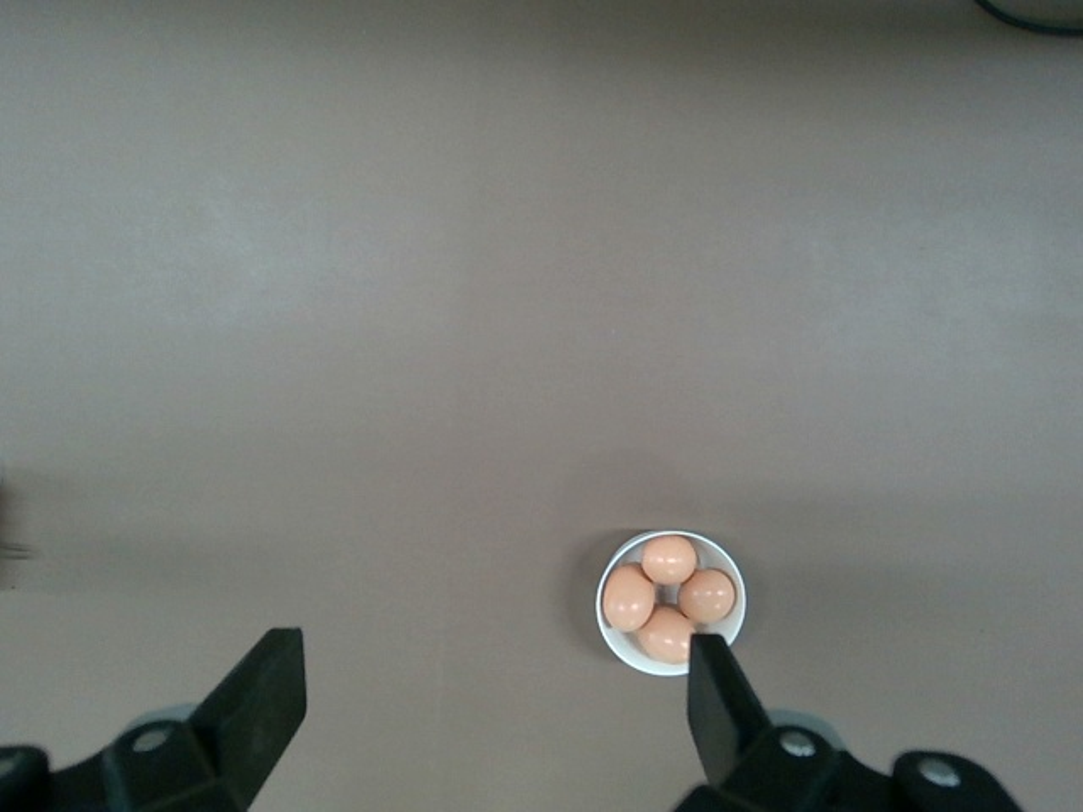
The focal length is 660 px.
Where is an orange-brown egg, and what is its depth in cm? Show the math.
Pixel: (630, 592)
Edges: (628, 565), (628, 631)
Apparent size = 631 − 565 = 66 px
True size ≈ 5.0 cm
Depth = focal length × true size / apparent size = 660 × 5.0 / 66 = 50.0 cm
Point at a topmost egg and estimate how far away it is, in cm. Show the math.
Pixel: (667, 554)
Edges: (642, 559), (696, 559)
Apparent size = 696 − 642 = 54 px
True size ≈ 4.4 cm
Depth = focal length × true size / apparent size = 660 × 4.4 / 54 = 53.8 cm
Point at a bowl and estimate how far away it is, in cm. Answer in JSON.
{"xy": [713, 557], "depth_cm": 53.1}
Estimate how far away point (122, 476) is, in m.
0.544
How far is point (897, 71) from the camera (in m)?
0.528
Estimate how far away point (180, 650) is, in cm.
55.8
